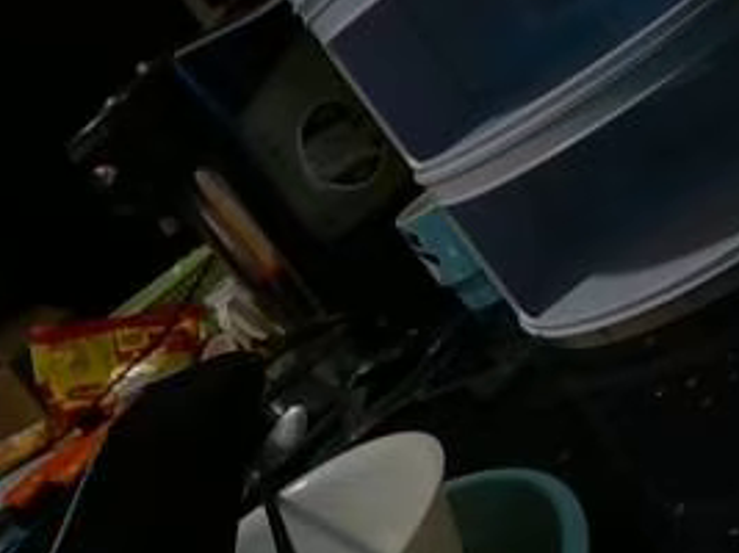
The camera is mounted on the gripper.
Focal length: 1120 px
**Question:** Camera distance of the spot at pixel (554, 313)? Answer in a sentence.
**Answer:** Looking through the camera, the spot at pixel (554, 313) is about 0.577 m away.

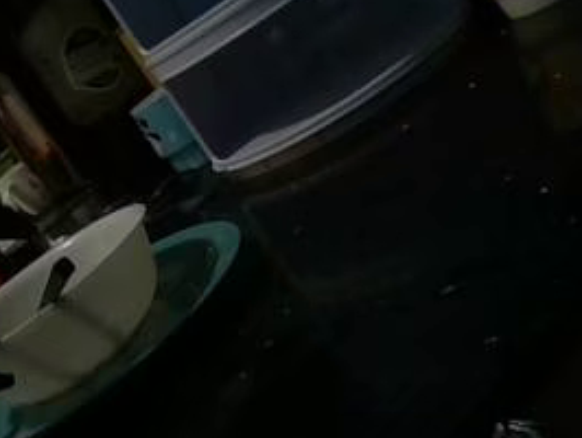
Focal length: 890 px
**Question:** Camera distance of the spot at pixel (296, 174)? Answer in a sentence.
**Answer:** Looking through the camera, the spot at pixel (296, 174) is about 0.655 m away.

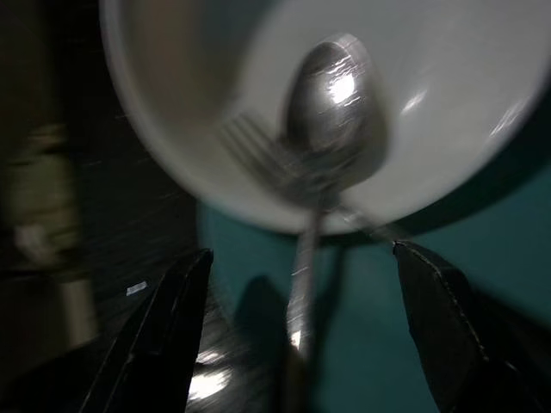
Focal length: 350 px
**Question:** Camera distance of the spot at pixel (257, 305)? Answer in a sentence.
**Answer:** Looking through the camera, the spot at pixel (257, 305) is about 0.126 m away.

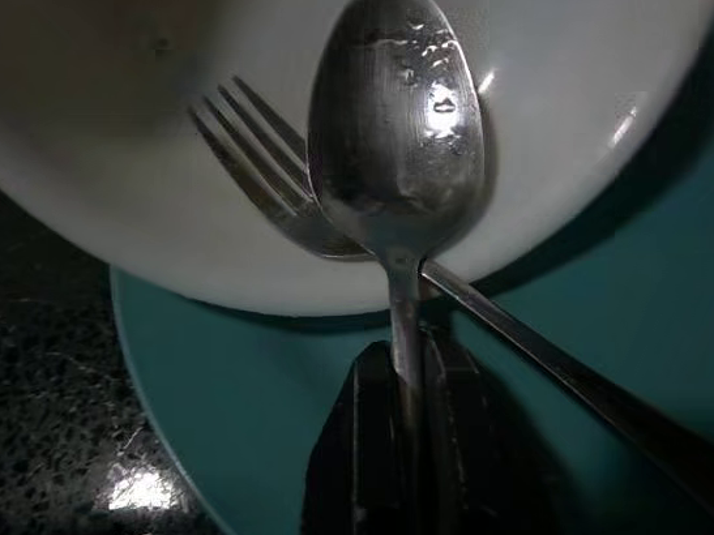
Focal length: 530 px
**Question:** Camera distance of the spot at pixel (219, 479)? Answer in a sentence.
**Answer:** Looking through the camera, the spot at pixel (219, 479) is about 0.105 m away.

